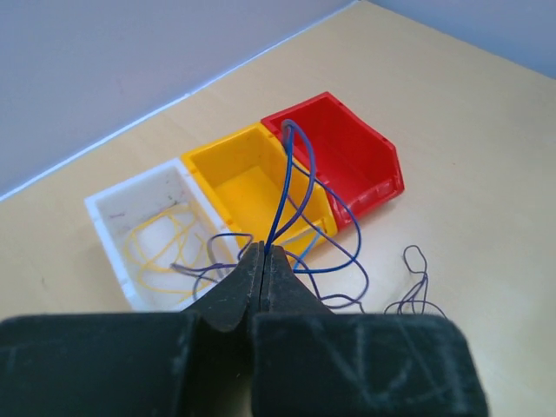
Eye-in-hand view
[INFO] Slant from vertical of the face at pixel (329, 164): 89 deg
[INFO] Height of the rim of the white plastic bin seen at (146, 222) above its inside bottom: 7.5 cm
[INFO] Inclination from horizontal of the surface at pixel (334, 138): 85 deg
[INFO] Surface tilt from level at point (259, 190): 1 deg
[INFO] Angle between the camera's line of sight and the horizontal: 55 deg
